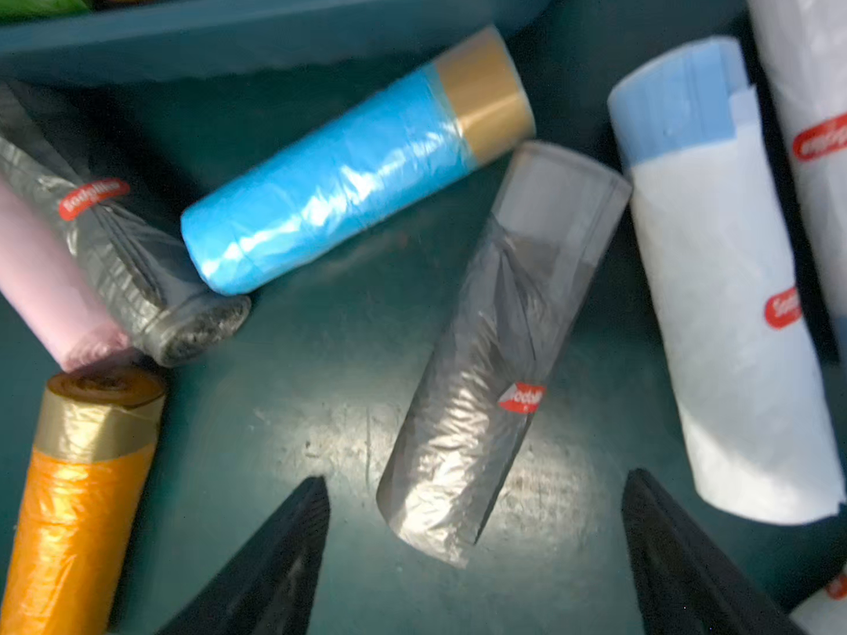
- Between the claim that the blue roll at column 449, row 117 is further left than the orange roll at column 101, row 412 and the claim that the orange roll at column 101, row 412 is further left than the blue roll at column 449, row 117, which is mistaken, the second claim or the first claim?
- the first claim
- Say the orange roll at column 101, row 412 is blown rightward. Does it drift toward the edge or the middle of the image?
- the middle
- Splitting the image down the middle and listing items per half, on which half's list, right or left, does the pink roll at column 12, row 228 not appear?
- right
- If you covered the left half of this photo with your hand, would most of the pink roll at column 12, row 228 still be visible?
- no
